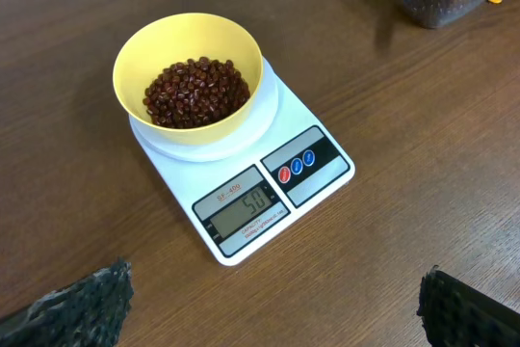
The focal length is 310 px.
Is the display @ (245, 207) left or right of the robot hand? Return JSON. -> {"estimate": "left"}
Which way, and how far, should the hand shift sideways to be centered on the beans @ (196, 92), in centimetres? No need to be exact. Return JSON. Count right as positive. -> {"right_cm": -7}
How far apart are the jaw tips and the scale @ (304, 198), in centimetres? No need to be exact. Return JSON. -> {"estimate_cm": 19}
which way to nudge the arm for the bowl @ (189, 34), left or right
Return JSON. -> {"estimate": "left"}
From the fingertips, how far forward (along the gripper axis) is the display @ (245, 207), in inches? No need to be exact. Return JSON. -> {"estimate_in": 6}
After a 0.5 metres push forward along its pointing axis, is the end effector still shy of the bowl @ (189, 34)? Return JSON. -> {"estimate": false}
